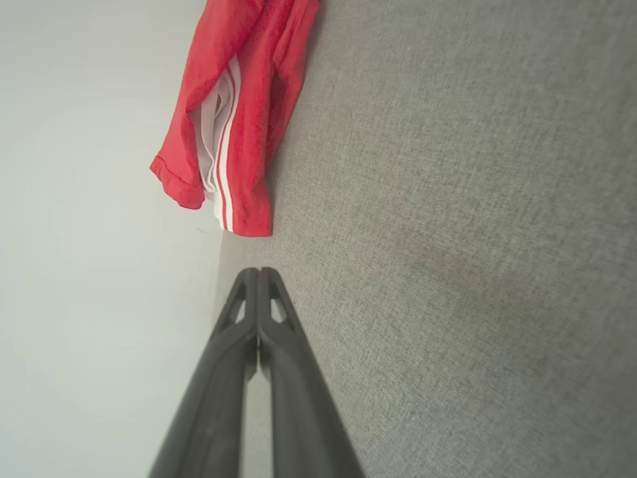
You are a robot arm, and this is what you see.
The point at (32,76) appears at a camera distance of 404 mm.
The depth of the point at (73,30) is 396 mm.
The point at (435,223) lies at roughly 159 mm from the camera.
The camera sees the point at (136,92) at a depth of 453 mm.
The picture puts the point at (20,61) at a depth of 392 mm.
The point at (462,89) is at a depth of 156 mm.
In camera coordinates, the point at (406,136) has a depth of 181 mm.
